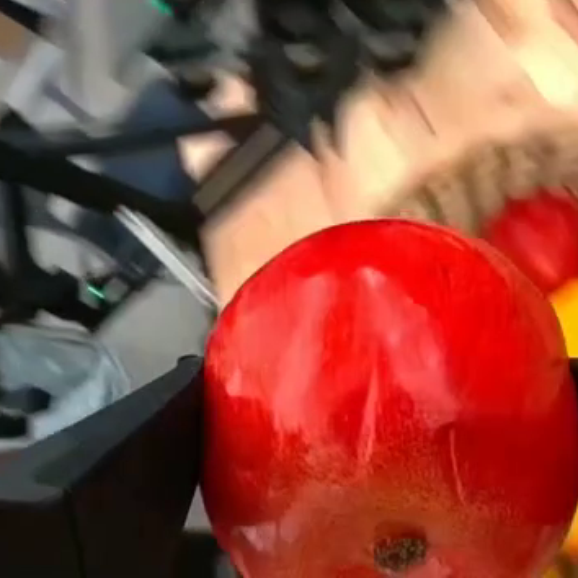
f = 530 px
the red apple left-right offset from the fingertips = 0.004 m left
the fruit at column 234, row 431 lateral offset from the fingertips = 0.028 m left
